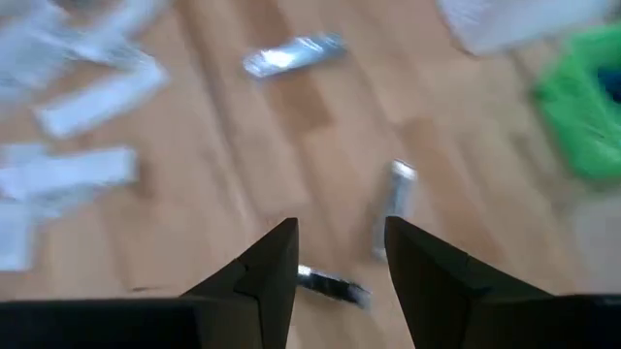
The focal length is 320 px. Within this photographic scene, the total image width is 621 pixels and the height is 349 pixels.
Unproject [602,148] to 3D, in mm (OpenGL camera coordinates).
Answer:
(209, 19, -228)

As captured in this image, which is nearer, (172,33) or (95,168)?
(95,168)

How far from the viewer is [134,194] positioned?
22.3 cm

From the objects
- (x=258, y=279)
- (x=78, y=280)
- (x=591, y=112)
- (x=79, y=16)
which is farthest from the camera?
(x=79, y=16)

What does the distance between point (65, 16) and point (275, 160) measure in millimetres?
206

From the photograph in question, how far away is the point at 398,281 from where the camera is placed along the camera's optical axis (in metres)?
0.093

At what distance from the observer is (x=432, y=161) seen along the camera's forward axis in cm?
25.3

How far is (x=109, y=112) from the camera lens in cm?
23.6

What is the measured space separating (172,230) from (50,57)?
16.7cm

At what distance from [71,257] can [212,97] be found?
5.82 inches

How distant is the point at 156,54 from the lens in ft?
0.825

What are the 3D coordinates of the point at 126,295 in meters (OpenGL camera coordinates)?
(-0.125, -0.080, -0.207)

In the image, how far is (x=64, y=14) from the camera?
0.823 feet

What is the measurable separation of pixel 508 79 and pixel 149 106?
30.4 centimetres

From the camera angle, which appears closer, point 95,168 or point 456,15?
point 95,168

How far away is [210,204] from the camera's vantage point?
0.227 meters

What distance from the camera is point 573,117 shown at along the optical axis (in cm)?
24.3

